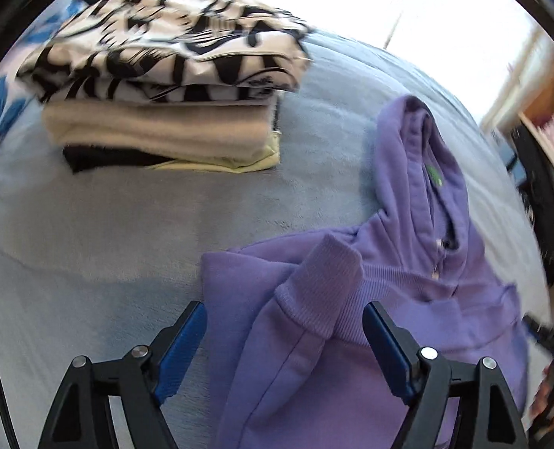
Estimate how far from the lens the grey-blue bed located at (131, 221) is. I need it in metres.
0.189 meters.
Camera-to-purple hoodie located at (359, 366) range in metres?
0.137 meters.
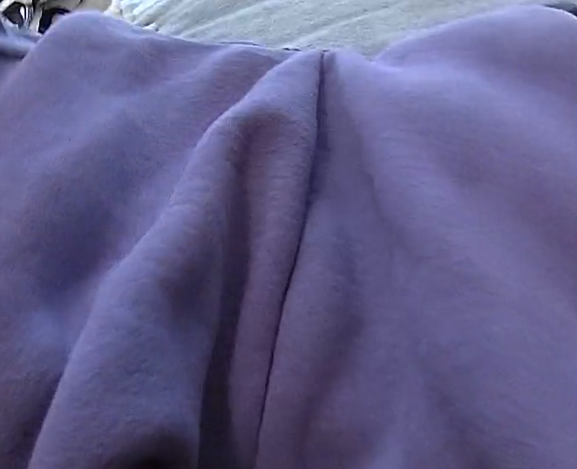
Estimate how far from the lens the purple sweatshirt located at (440, 245) is. I need it in metres.
0.116 meters.
Camera-to-spot at (365, 0) range in metres?
0.400 meters.
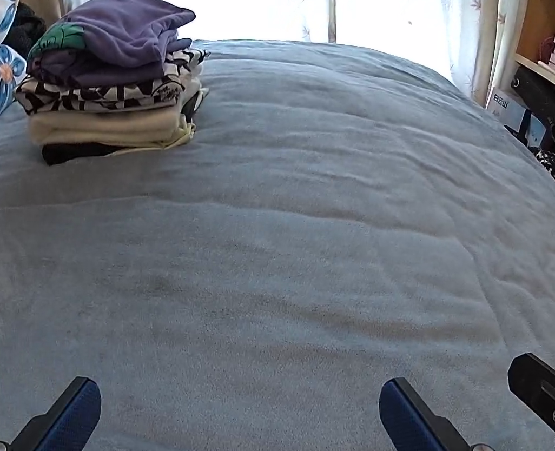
Estimate how far from the lens the blue bed cover located at (238, 256) is. I need it in metres.
0.316 meters.
Camera-to-spot at (433, 258) range in metres?
0.350 meters.
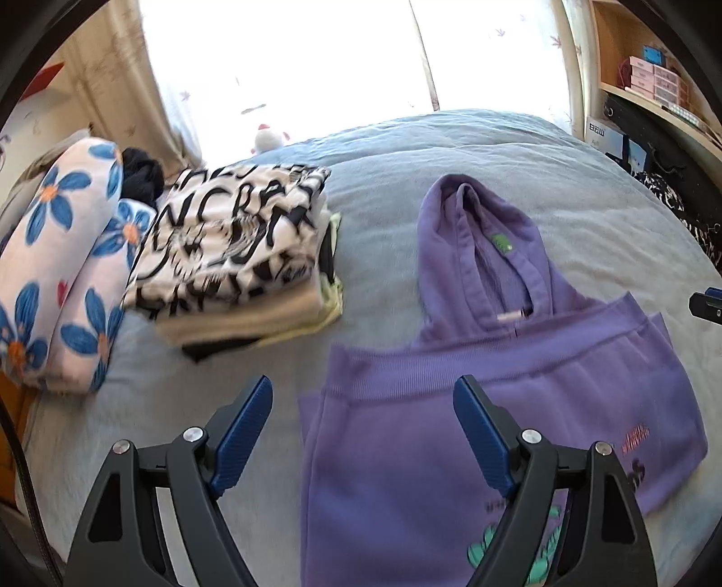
Estimate how far from the lens the purple hoodie located at (553, 400) is. I need it in metres.
0.213 meters.
Camera-to-spot at (422, 477) range in metres?
0.204 meters.
